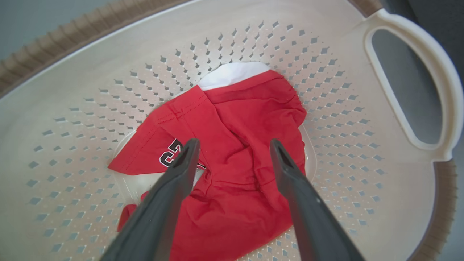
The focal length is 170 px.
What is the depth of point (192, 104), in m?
0.180
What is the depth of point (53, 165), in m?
0.139
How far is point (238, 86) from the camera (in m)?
0.193
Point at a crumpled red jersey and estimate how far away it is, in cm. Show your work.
Pixel: (235, 119)
Edge pixels: (179, 95), (274, 238)
Size in the image = √((274 − 179)² + (238 − 95)²) = 172 px
Actual size ≈ 18.3 cm
Depth = focal length × actual size ÷ size in the image = 170 × 18.3 ÷ 172 = 18.1 cm
